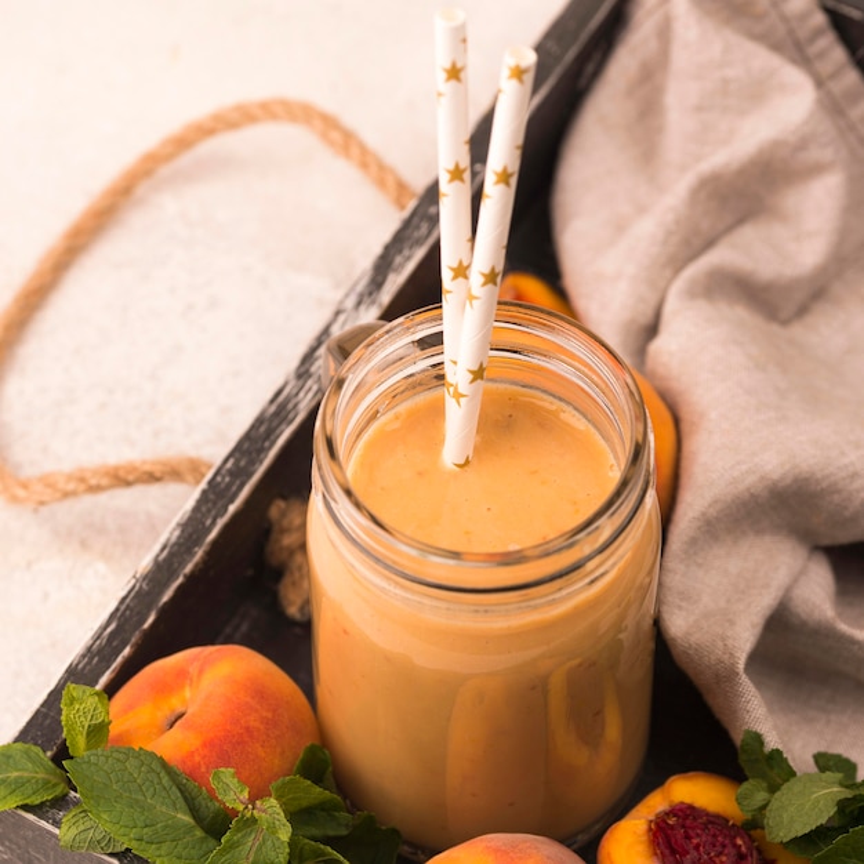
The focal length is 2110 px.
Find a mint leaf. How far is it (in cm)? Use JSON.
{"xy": [140, 805], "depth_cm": 48.5}
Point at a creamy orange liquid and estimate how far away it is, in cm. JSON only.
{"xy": [465, 665], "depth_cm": 48.4}
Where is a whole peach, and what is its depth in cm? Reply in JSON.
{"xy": [216, 714], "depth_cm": 51.8}
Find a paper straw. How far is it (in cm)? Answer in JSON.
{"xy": [489, 250], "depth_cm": 45.0}
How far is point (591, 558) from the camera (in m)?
0.471
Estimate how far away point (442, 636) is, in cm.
48.0
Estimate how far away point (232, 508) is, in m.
0.568
